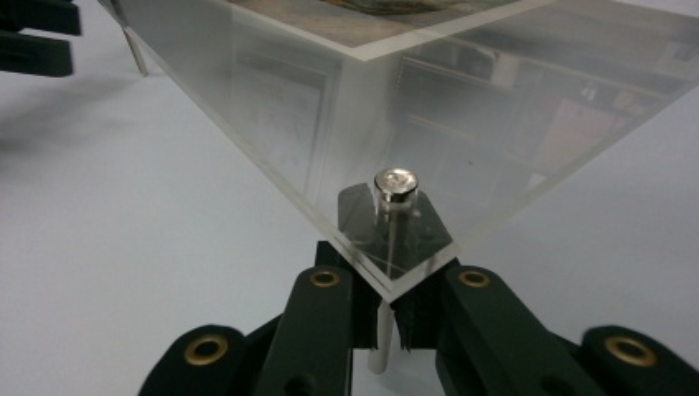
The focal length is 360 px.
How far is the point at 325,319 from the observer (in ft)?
0.197

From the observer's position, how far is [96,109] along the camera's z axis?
270 millimetres

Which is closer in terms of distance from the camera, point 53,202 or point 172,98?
point 53,202

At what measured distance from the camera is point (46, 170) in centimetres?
22.8

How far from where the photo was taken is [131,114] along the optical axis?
0.829ft

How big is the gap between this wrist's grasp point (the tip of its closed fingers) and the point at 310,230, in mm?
47

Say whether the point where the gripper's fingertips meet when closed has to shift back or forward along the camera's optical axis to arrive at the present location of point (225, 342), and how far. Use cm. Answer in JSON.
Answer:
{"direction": "back", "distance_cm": 5.5}

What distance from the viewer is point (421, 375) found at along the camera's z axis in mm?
97

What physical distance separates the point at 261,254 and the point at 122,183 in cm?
11.0

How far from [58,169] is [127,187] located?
6.9cm

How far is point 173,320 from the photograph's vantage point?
13.7 cm

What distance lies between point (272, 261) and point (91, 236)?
4.10 inches

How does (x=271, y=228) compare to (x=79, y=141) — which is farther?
(x=79, y=141)

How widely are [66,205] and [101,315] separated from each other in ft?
0.296

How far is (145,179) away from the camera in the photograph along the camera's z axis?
19.9 centimetres

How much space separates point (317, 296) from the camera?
2.61 inches

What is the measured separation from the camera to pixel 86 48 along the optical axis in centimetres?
36.7

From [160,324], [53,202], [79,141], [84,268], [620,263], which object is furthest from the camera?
[79,141]

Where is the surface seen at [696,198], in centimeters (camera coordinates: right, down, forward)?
(11.9, 0.0, 12.2)

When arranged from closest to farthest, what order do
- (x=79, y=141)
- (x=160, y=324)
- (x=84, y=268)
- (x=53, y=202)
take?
(x=160, y=324)
(x=84, y=268)
(x=53, y=202)
(x=79, y=141)

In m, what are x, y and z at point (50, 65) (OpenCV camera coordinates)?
(-0.192, -0.085, 0.229)

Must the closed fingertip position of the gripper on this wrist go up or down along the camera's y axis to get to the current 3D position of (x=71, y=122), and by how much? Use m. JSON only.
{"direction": "up", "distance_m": 0.062}

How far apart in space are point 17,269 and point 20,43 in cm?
13.9

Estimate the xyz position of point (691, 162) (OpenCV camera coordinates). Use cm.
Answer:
(12.6, -1.3, 13.1)

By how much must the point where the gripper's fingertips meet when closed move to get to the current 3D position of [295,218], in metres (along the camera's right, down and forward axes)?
(-0.032, 0.003, 0.045)

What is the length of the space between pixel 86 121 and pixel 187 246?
17.6 centimetres

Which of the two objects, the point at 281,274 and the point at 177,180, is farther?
the point at 177,180
